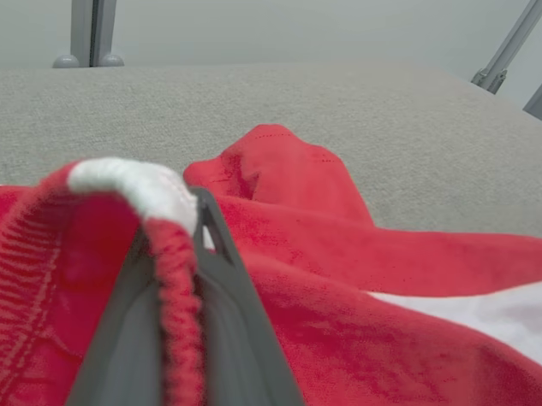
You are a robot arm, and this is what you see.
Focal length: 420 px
### The spot at pixel <339, 188> vs the spot at pixel <422, 136>, which is nearer the lens?
spot at pixel <339, 188>

### The spot at pixel <520, 287> vs the spot at pixel <330, 120>, which is nearer the lens?
spot at pixel <520, 287>

### The spot at pixel <439, 255> vs the spot at pixel <499, 208>, which is nearer the lens?
spot at pixel <439, 255>

### Range to the spot at pixel <360, 197>, in m?
0.240

